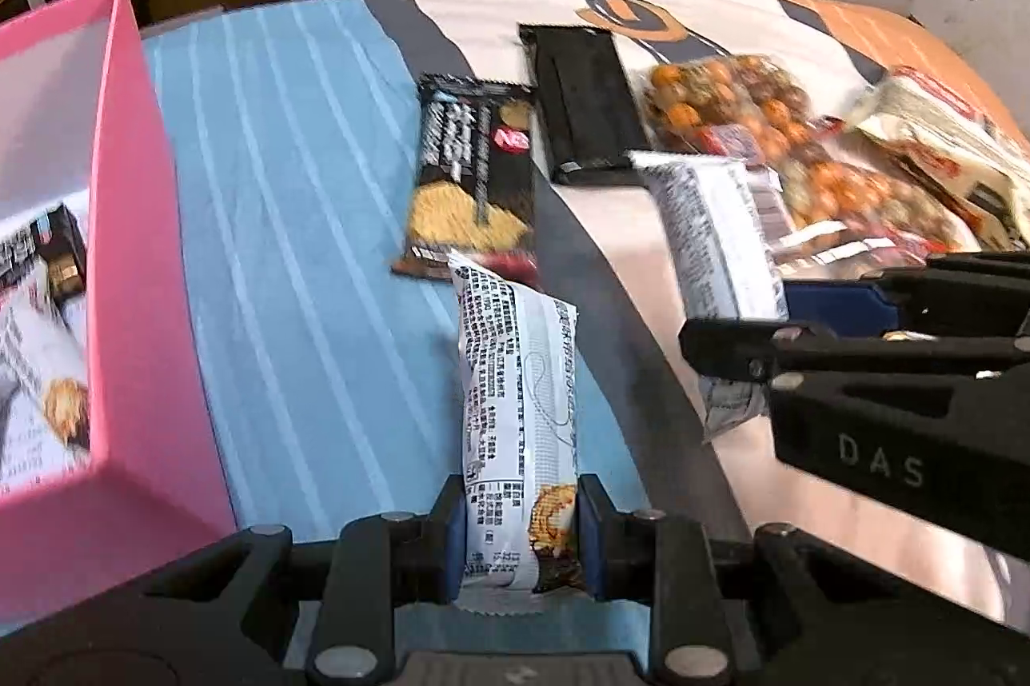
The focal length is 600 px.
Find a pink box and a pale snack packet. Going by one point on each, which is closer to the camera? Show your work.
Pink box: pixel (40, 110), depth ≈ 18.0 cm
Pale snack packet: pixel (516, 344), depth ≈ 15.8 cm
Depths: 15.8 < 18.0
Closer: pale snack packet
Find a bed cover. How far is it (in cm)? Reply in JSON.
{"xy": [289, 106], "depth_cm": 27.5}
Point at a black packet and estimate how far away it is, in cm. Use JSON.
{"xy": [591, 117], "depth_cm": 27.9}
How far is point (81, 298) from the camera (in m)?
0.207
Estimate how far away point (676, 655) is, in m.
0.063
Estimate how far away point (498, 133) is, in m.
0.270
